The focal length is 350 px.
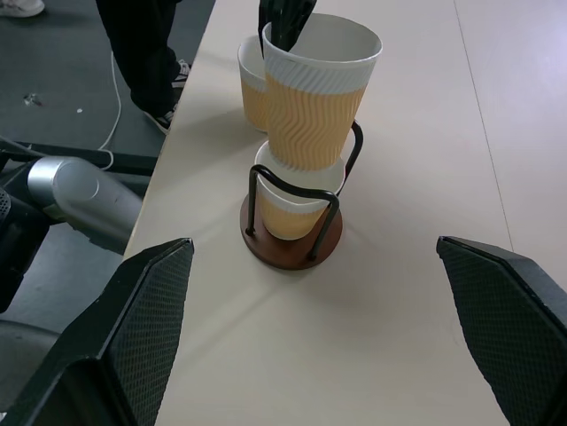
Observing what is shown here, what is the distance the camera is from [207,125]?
16.47 inches

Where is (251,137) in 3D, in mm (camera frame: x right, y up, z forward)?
(-32, 91, 417)

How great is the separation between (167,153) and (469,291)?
361mm

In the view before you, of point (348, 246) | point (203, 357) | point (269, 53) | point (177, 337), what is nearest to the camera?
point (177, 337)

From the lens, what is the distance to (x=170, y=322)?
0.08 metres

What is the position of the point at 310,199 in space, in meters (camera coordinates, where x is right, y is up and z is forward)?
(0.024, 0.011, 0.265)

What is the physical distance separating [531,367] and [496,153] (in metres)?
0.46

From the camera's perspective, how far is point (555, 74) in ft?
1.74

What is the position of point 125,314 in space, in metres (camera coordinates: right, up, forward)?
(-0.028, -0.018, 0.063)

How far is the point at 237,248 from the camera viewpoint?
1.143 feet

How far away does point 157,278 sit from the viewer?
76mm

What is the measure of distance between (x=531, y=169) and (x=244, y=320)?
0.40m

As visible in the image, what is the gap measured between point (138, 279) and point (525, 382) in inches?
3.10

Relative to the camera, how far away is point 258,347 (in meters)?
0.31

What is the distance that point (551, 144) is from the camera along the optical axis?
1.518 ft

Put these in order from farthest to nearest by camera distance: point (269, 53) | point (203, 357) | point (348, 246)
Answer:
point (348, 246) > point (203, 357) > point (269, 53)

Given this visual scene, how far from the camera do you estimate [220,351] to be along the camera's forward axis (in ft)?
1.00

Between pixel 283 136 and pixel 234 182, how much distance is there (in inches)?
6.47

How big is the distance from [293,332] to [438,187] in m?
0.24

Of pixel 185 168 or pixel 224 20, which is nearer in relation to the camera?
pixel 185 168

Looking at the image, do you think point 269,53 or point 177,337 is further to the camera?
point 269,53

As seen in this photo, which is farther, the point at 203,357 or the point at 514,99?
the point at 514,99

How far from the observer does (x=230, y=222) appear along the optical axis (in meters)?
0.36
